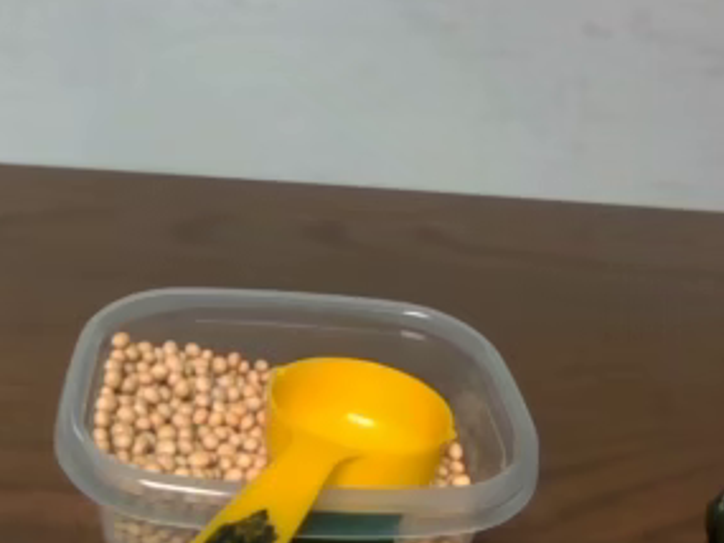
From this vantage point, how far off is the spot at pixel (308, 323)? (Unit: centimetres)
33.6 cm
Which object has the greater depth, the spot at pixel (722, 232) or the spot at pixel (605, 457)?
The spot at pixel (722, 232)
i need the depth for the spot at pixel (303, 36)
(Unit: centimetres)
57.7 cm
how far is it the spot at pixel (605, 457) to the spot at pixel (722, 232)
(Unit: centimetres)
33.4 cm
